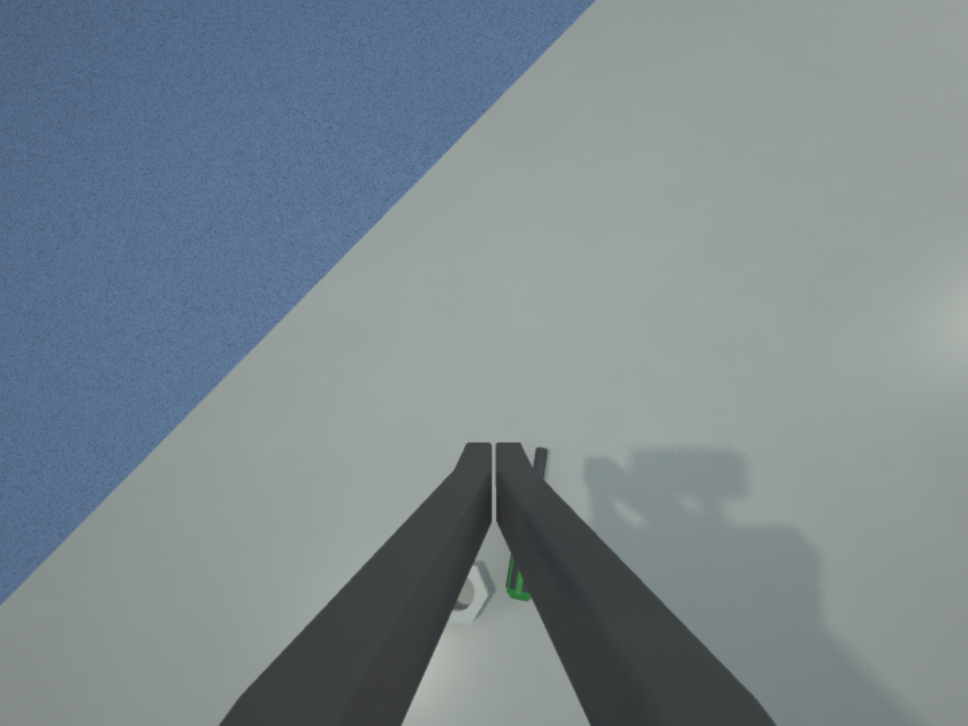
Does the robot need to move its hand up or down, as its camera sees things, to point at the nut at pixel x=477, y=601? Down.
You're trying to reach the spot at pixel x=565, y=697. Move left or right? Right.
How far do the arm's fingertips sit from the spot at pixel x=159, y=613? 315 millimetres.
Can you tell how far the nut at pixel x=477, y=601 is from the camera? 284 millimetres.
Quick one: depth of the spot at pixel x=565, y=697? 275 millimetres.
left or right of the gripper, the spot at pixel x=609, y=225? Right.
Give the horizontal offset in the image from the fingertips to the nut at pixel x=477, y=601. Left: 9 millimetres.
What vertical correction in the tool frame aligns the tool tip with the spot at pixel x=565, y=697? Down: 192 millimetres.
